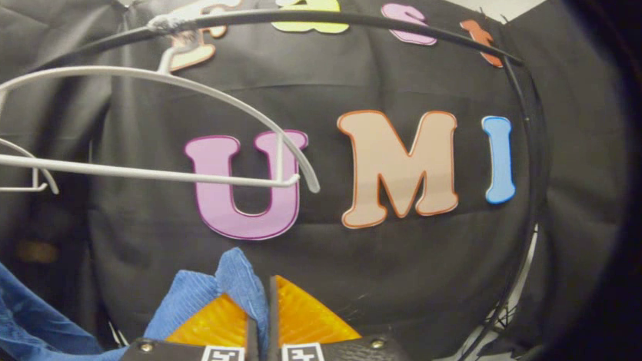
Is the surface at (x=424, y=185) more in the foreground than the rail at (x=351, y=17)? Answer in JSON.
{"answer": false}
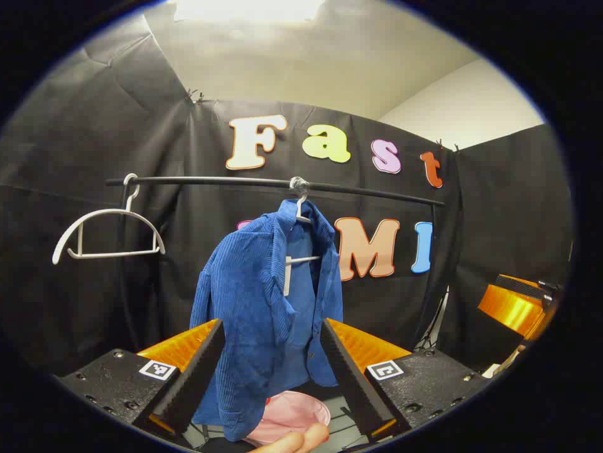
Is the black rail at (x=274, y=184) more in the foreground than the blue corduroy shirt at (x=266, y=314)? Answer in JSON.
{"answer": false}
